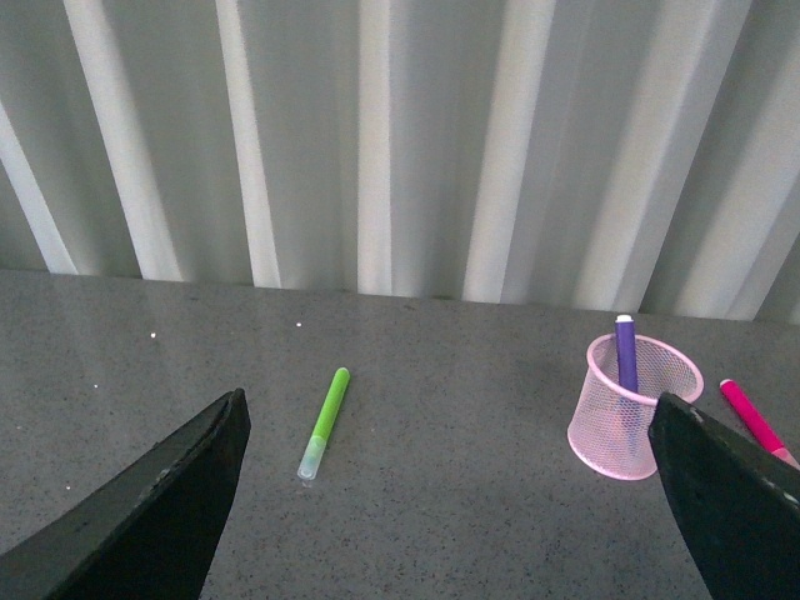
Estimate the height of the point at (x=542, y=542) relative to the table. 0 mm
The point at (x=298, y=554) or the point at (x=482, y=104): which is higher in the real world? The point at (x=482, y=104)
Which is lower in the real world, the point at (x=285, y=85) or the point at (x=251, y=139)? The point at (x=251, y=139)
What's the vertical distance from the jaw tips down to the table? 271 mm
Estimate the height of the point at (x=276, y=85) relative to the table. 262 mm
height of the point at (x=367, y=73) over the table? 280 mm
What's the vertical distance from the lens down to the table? 341 mm
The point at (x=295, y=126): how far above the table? 216 mm
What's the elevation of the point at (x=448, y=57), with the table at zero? 297 mm
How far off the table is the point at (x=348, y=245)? 61 mm
